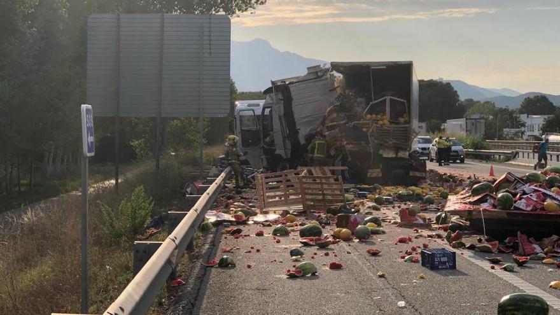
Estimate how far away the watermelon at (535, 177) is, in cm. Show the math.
Endpoints: (524, 177), (544, 177)
Actual span ≈ 35.9 cm
Apparent span = 544 - 524 = 20 px
Focal length ≈ 690 px
Distance from the camera = focal length * actual span / apparent span = 690 * 35.9 / 20 = 1238.5 cm
